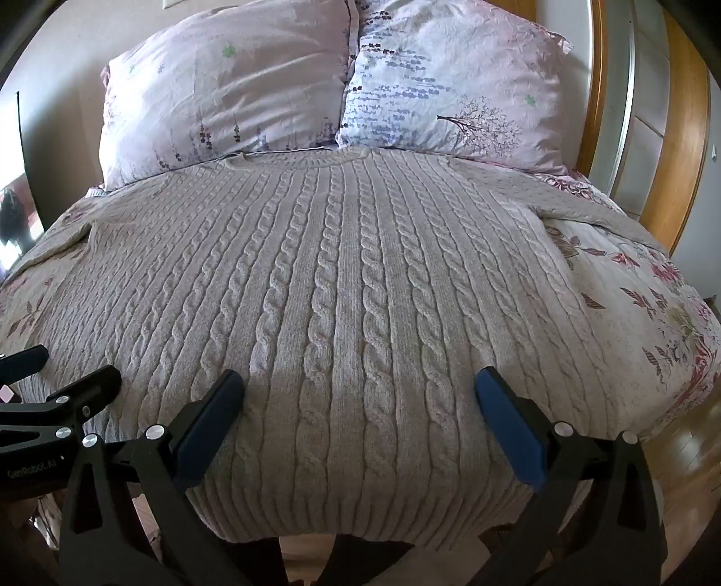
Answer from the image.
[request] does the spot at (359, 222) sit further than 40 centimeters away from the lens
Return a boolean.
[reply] false
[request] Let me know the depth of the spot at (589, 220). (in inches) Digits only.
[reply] 10.1
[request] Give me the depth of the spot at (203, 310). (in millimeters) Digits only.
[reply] 137
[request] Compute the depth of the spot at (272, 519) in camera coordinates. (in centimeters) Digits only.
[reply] 7.4
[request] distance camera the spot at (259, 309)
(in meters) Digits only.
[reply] 0.139
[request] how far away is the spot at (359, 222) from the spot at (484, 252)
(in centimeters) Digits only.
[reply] 9.4
